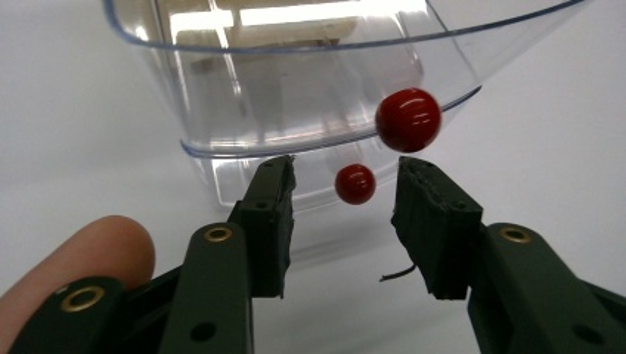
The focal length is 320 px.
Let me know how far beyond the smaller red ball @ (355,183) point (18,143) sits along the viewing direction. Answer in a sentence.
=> Point (18,143) is 0.047 m farther back.
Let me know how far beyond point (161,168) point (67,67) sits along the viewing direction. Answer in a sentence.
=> Point (67,67) is 0.045 m farther back.
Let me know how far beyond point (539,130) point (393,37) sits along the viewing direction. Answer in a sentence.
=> Point (393,37) is 0.055 m farther back.
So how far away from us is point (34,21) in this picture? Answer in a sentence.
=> I'd say 0.249 m.
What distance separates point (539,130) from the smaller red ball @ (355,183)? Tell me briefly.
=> Somewhere around 0.153 m.
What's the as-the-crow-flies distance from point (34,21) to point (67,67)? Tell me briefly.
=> Best guess: 0.071 m.
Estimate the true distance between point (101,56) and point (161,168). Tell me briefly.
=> Best guess: 0.120 m.
